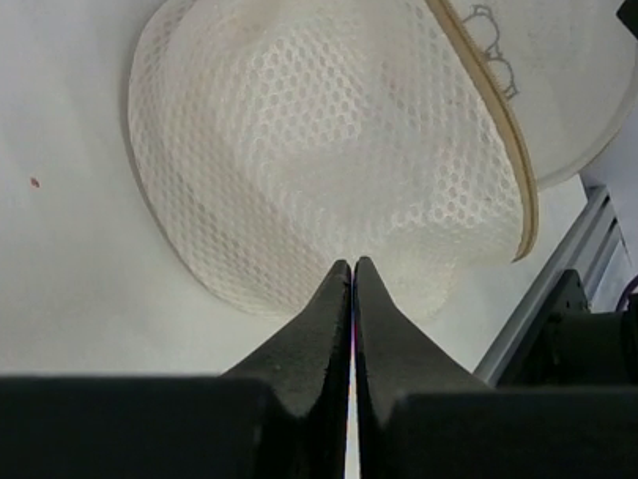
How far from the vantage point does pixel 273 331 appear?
0.277m

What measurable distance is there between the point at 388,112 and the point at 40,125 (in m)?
0.118

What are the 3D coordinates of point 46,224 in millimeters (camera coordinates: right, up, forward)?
(-90, 5, 208)

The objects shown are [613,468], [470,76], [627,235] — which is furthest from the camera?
[627,235]

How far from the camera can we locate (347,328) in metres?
0.105

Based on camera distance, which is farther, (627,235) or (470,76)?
(627,235)

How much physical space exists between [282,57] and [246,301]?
0.332 ft

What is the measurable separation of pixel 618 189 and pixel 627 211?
0.098ft

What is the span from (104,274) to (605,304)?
56.1cm

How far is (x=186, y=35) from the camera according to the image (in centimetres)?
22.5

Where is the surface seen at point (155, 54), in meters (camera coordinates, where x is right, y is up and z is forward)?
(-0.064, 0.072, 0.239)

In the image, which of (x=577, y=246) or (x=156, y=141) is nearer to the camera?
(x=156, y=141)

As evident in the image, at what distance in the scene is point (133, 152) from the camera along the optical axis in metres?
0.237

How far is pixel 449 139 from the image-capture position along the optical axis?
0.197m

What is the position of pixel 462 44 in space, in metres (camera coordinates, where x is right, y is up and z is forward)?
(0.044, 0.060, 0.184)

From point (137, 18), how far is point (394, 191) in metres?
0.129

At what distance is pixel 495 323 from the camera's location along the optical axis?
1.449ft

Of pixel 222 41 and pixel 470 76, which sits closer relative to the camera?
pixel 470 76

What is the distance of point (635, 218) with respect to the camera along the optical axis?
0.720 meters

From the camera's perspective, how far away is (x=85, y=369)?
21.2 cm

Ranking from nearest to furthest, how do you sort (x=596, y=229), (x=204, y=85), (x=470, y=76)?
(x=470, y=76) → (x=204, y=85) → (x=596, y=229)

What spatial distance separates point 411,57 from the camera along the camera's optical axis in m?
0.193

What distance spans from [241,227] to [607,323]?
1.099 ft
